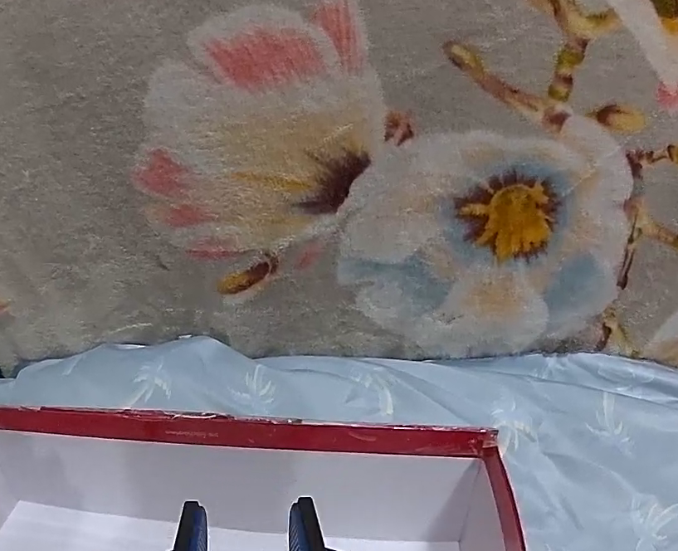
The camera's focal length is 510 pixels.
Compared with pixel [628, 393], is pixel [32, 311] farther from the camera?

Yes.

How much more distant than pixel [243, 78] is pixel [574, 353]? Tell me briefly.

By about 10.1 cm.

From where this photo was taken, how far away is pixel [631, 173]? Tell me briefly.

About 30.7 cm.

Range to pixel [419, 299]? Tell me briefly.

I'd estimate 38.6 cm.

